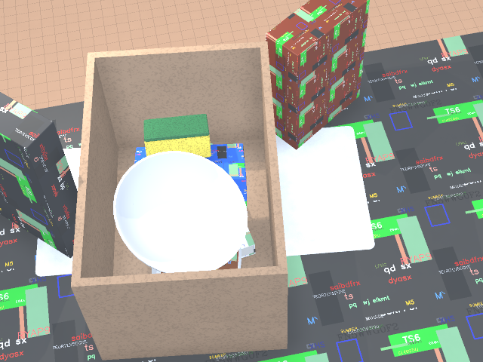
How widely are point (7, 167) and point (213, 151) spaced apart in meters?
0.285

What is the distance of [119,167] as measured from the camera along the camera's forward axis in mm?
1411

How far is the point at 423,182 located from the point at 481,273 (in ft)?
0.578

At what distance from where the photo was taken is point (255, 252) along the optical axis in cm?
131.1

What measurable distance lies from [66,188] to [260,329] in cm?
33.3

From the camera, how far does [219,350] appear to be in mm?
1217

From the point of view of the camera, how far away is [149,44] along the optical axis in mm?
2701

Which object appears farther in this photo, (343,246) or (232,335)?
(343,246)

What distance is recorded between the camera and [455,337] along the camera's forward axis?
4.016 feet

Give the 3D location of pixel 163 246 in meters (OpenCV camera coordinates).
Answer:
(-0.102, 0.085, 1.138)

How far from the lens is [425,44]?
1540mm

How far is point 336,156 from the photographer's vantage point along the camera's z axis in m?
1.409

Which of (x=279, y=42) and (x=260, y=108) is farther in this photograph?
(x=260, y=108)

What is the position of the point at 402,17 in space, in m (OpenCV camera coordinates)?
(0.502, -0.510, 2.724)

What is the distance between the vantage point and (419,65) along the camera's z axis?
1513 mm

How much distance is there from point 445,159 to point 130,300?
1.940 ft

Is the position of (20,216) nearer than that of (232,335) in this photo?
No
